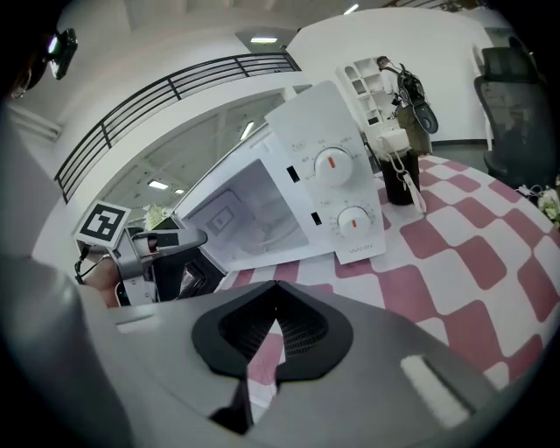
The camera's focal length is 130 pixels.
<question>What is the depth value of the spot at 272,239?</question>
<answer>35.1 centimeters</answer>
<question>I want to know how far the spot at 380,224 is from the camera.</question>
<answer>14.9 centimeters</answer>
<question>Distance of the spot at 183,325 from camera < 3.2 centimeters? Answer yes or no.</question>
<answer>No</answer>
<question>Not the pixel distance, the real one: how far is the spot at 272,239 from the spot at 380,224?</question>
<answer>25.7 centimeters</answer>
